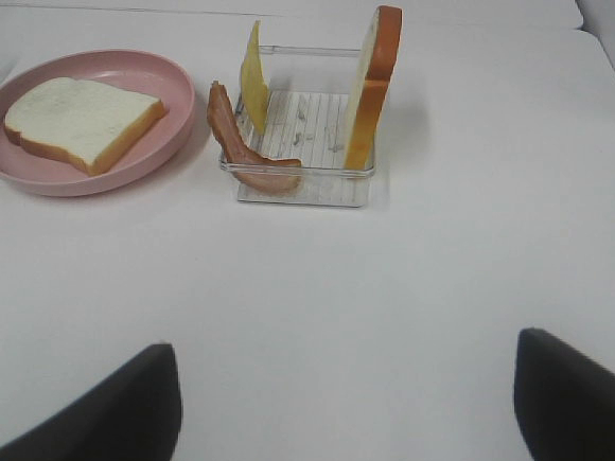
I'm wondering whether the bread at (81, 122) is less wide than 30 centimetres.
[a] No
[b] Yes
b
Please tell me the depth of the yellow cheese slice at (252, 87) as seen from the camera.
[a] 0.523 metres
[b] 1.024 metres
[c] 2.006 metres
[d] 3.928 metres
a
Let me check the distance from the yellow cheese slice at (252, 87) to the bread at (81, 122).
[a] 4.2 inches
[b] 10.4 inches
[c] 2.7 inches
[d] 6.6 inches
d
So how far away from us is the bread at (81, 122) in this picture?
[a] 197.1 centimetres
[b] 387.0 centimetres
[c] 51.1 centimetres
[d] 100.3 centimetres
c
